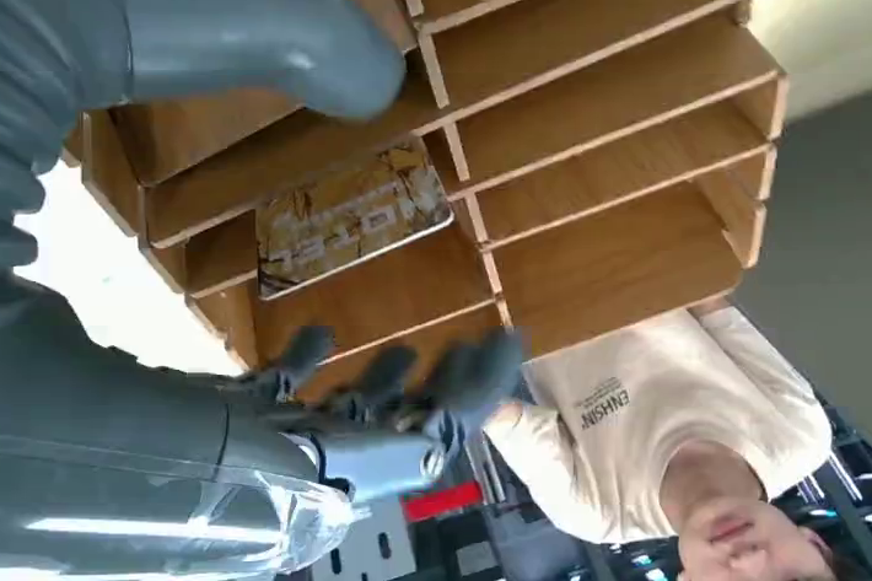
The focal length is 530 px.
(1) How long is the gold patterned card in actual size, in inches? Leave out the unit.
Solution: 2.1
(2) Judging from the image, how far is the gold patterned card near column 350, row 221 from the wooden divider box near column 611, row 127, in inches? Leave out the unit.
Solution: 3.5
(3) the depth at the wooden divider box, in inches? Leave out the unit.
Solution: 6.4
